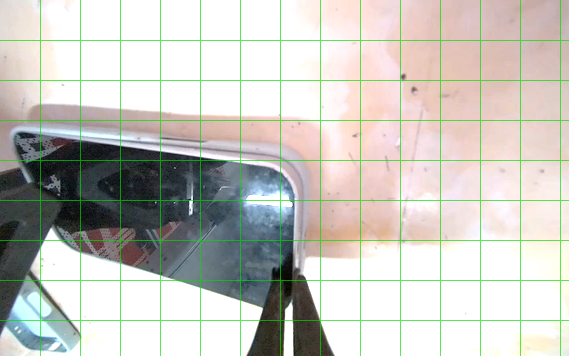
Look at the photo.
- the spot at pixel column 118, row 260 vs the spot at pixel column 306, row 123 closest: the spot at pixel column 306, row 123
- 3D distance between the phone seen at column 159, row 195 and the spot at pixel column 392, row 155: 10.1cm
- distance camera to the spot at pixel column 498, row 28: 6.0cm
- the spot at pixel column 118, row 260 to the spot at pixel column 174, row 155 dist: 8.0cm
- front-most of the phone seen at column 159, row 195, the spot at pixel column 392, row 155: the spot at pixel column 392, row 155
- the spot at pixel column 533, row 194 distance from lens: 7.4cm
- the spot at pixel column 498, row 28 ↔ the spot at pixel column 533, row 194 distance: 5.4cm
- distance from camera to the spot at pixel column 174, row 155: 9.2cm
